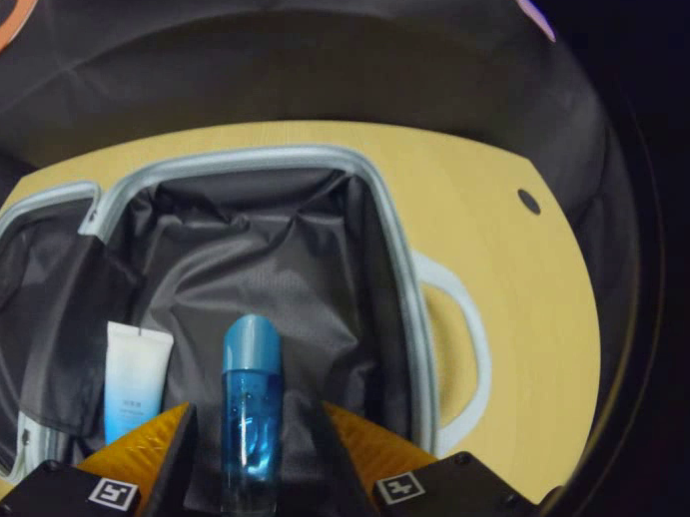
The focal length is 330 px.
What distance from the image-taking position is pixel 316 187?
0.939ft

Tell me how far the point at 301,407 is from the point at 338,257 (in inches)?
5.78

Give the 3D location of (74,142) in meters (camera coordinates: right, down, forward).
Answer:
(-0.490, -0.270, 0.391)

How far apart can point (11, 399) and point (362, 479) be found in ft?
1.09

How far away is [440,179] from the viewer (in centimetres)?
40.7

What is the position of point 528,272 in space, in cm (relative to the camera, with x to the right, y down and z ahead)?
(22.7, 1.6, 33.3)

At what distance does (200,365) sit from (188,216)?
17.1 centimetres

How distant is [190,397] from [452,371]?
225 mm

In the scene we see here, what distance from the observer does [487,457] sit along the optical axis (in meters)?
0.21

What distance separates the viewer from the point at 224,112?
0.42 meters

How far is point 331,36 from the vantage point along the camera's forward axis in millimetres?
317

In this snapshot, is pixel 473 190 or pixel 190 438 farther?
pixel 473 190

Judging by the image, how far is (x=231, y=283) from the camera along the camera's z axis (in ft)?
0.84

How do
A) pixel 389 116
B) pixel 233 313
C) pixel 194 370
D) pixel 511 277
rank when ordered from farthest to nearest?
pixel 389 116 > pixel 511 277 > pixel 233 313 > pixel 194 370

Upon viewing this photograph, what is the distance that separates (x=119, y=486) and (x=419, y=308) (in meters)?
0.18

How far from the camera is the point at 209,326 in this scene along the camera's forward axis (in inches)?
9.07

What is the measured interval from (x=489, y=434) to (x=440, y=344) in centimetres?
11.5

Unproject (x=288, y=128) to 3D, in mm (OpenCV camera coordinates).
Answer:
(-75, -226, 436)

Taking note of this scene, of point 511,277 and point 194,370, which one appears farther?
point 511,277

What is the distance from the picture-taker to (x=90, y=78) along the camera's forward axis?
28.8cm

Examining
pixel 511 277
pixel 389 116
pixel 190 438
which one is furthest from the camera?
pixel 389 116

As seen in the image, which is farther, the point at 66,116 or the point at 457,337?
the point at 66,116

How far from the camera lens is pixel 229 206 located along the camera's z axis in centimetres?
28.4
